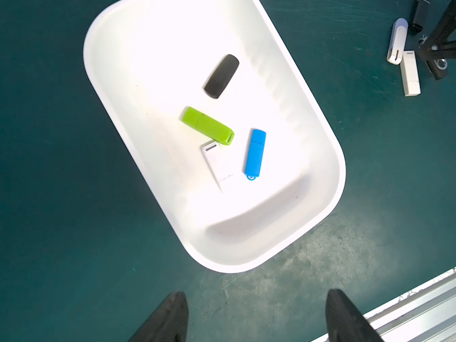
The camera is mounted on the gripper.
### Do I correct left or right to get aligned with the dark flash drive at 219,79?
left

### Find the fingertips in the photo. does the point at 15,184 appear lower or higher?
higher

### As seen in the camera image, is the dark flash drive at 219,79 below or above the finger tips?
above

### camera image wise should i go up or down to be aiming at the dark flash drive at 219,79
up

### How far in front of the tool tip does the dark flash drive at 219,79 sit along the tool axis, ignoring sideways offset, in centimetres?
approximately 20.0 centimetres

